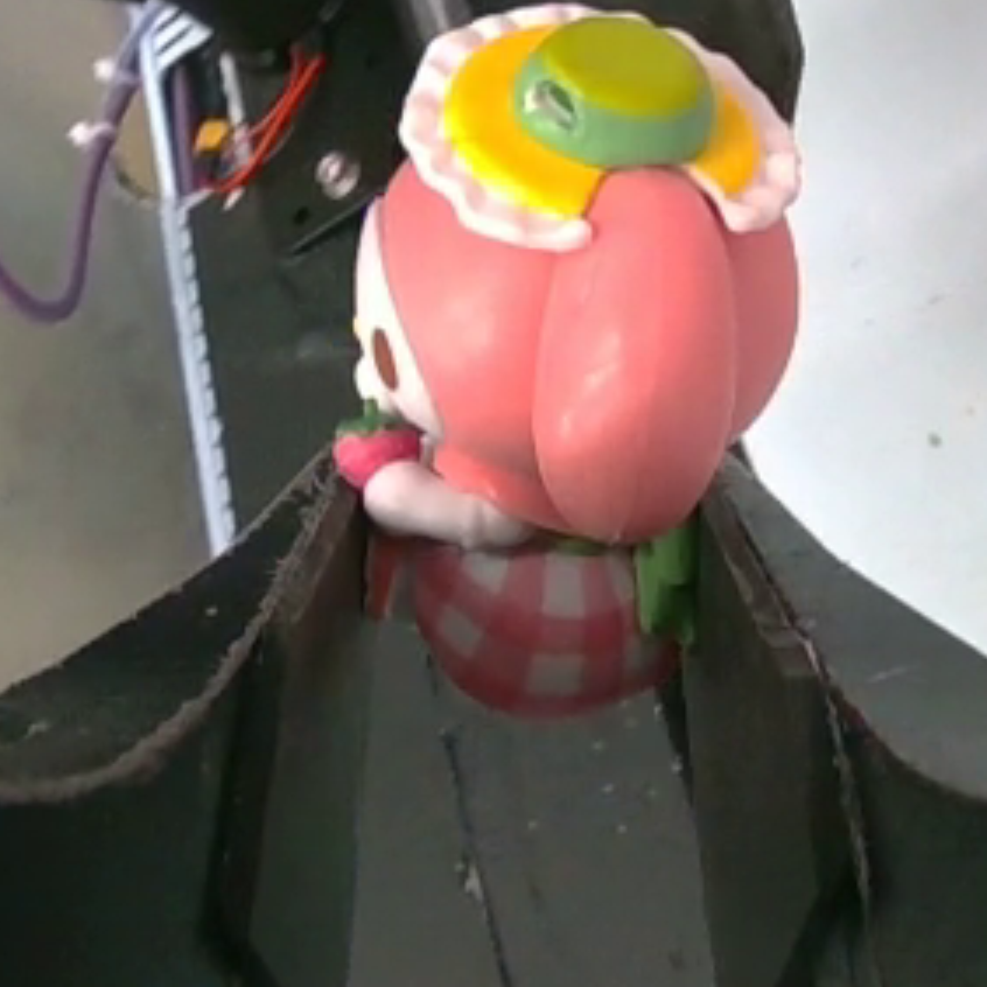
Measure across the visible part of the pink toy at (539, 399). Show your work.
Actual span ≈ 6.1 cm
Edge pixels: (446, 671), (665, 32)
Span in pixels = √((665 − 446)² + (671 − 32)²) = 675 px
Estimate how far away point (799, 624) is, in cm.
9.3
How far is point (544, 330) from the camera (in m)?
0.103
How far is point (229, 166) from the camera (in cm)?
47.3
